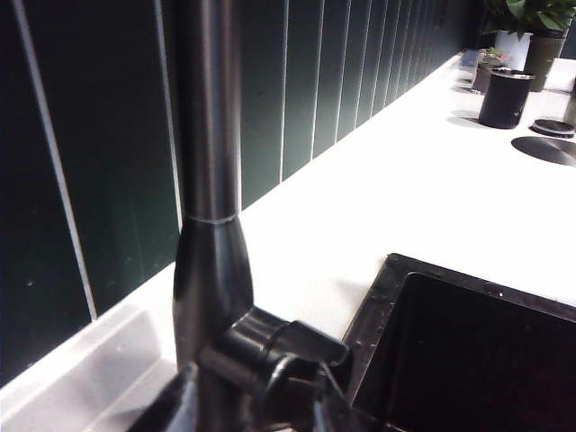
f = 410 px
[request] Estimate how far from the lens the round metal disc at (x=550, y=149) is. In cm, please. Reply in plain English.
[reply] About 74.4 cm from the camera.
